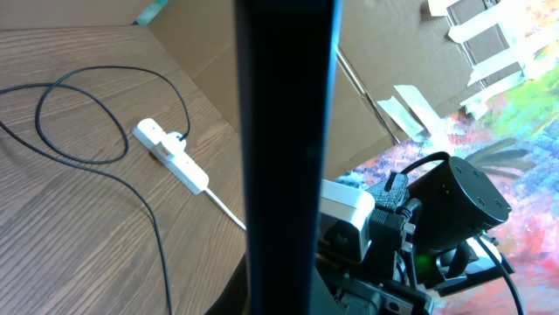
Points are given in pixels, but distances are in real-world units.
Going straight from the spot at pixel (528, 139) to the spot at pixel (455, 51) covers 417 mm.
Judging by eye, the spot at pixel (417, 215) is 203 mm from the camera.
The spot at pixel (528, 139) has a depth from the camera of 945 mm.
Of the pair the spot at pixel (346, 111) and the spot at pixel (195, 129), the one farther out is the spot at pixel (346, 111).
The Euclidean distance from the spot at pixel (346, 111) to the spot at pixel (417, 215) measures 780 mm.
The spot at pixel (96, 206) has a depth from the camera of 463 mm.
